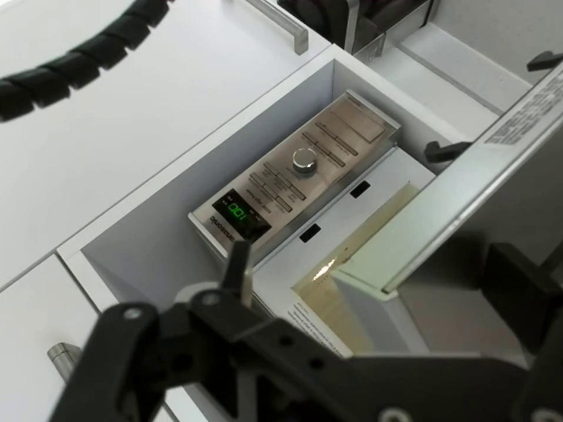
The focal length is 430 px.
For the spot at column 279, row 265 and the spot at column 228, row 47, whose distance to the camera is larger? the spot at column 228, row 47
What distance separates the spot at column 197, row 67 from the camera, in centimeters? 57.7 centimetres
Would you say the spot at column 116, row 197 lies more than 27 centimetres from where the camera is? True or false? true
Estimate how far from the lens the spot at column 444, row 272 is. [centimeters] 14.7 centimetres
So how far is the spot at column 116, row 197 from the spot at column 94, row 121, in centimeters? 11.9 centimetres
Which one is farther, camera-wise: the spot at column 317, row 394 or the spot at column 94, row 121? the spot at column 94, row 121
